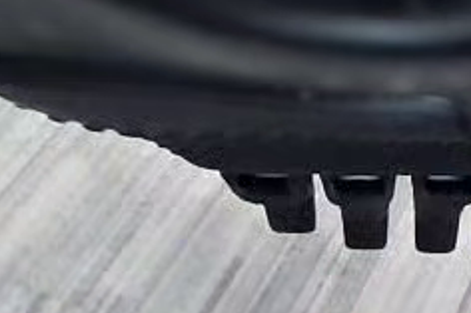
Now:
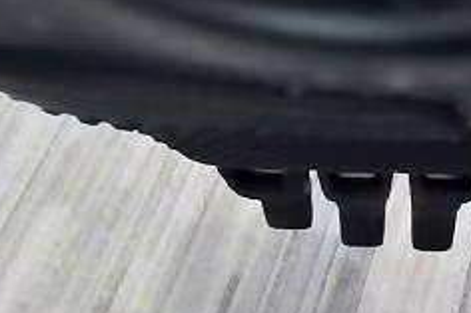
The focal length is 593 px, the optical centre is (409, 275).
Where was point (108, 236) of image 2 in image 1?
[122, 199]
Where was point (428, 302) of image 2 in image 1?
out of view
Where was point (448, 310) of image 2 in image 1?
out of view
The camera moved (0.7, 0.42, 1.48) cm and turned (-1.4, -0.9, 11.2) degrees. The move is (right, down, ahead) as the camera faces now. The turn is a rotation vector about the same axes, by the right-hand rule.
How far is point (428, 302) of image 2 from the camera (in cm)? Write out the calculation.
Match in image 1: out of view, so can't triangulate
Depth by eye ≈ 58.5 cm
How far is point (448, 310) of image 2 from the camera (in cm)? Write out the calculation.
Match in image 1: out of view, so can't triangulate
Depth by eye ≈ 58.3 cm
